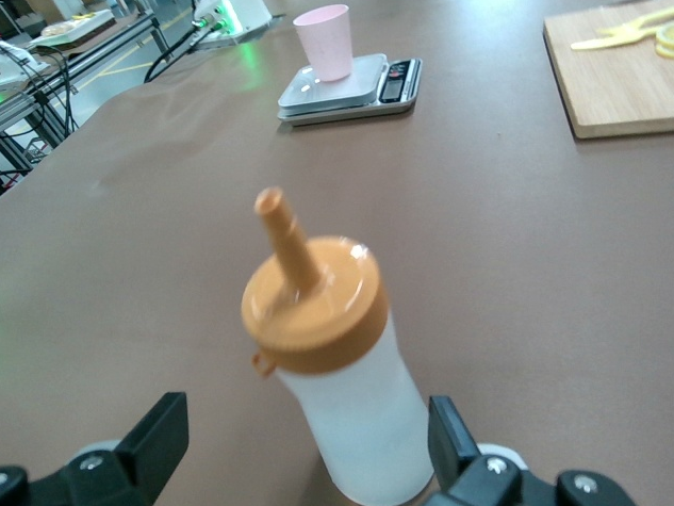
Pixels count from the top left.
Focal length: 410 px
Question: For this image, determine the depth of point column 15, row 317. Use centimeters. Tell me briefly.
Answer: About 45.2 centimeters.

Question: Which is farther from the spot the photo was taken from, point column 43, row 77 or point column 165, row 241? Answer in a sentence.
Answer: The farther one is point column 43, row 77.

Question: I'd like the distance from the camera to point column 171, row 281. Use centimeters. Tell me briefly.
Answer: Around 42.8 centimeters.

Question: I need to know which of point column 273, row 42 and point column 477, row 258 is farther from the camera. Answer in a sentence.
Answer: My answer is point column 273, row 42.

